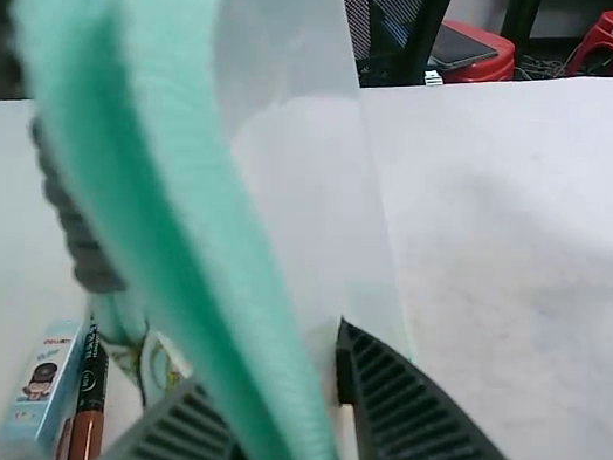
Does the brown pen seen at <82, 430> fall at a range of less than 9.9 centimetres from the camera? Answer yes or no. No.
Given pixel <552, 60> and the blue eraser seen at <42, 384>, return the one farther from the camera. Answer in a sentence. Of pixel <552, 60> and the blue eraser seen at <42, 384>, the camera is farther from pixel <552, 60>.
Pixel <480, 212> — depth? Tell me briefly. The camera sees pixel <480, 212> at a depth of 33.4 centimetres.
what depth is pixel <503, 109> at
Tell me briefly. The distance from the camera to pixel <503, 109> is 42.8 centimetres.
Which is further into the scene, pixel <510, 26> or pixel <406, 35>? Answer in a sentence. In terms of distance to the camera, between pixel <510, 26> and pixel <406, 35> the larger belongs to pixel <510, 26>.
